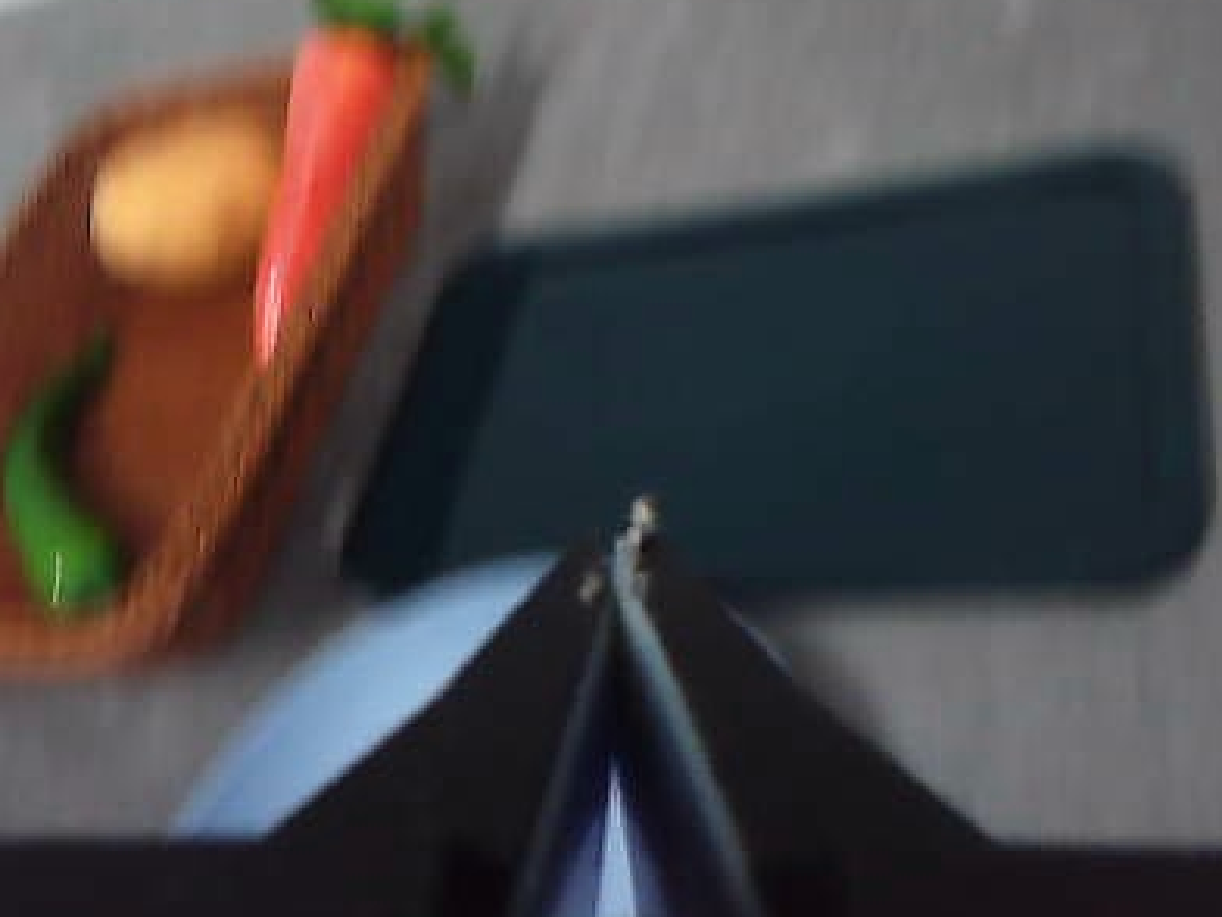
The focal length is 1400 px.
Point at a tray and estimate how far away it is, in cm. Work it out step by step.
Pixel: (843, 372)
Endpoints: (402, 389), (1206, 368)
Size in pixels = sqrt((1206 - 402)**2 + (389 - 368)**2) = 804 px
Actual size ~ 26.9 cm
Distance = focal length * actual size / size in pixels = 1400 * 26.9 / 804 = 46.8 cm
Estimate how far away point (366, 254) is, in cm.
51.6
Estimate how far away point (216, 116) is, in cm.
59.0
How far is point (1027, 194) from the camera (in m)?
0.448
